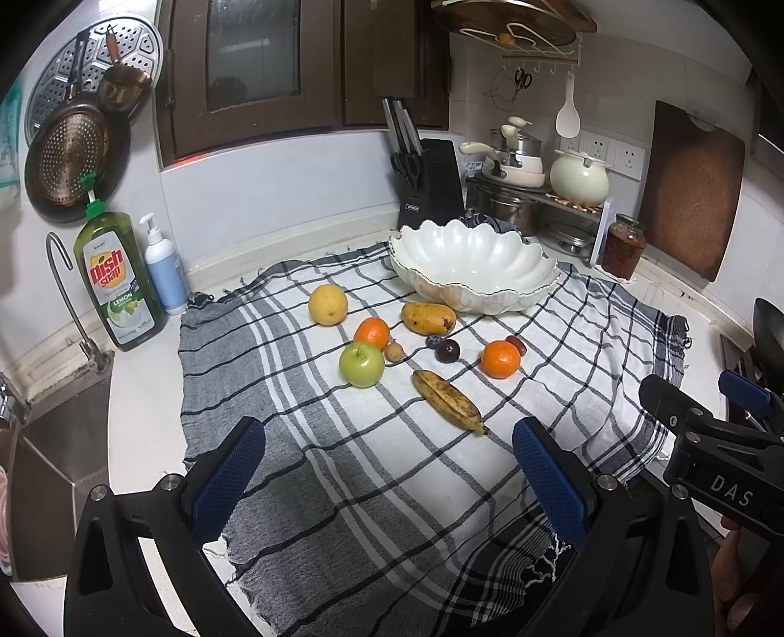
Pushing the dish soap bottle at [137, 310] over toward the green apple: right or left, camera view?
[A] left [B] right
B

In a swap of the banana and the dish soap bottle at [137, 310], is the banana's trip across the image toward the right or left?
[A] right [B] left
B

